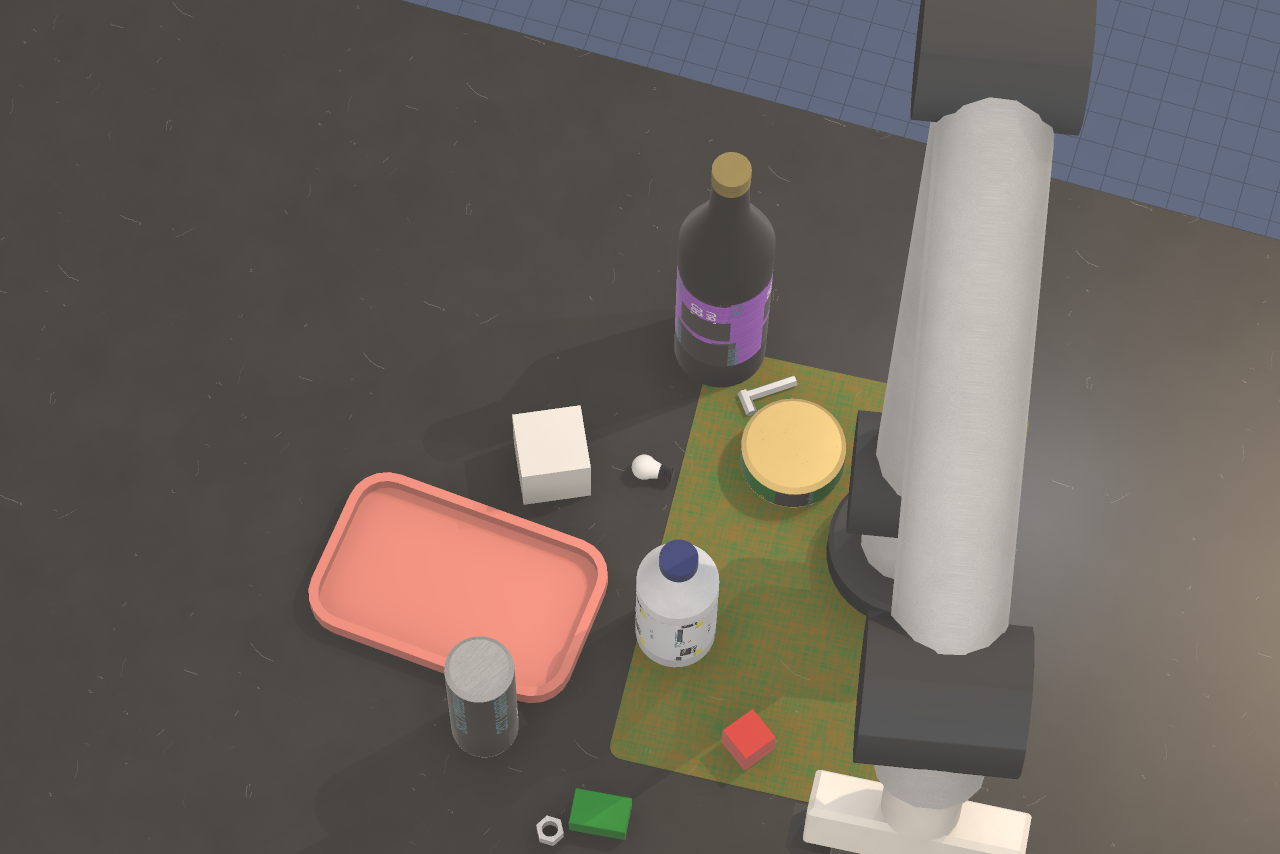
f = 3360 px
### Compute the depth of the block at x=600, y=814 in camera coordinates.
2.60 m

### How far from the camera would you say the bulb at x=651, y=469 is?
2.72 m

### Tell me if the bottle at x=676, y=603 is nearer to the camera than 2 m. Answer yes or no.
no

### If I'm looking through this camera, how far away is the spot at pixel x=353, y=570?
2.70 m

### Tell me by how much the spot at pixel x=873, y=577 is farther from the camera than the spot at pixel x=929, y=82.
0.66 m

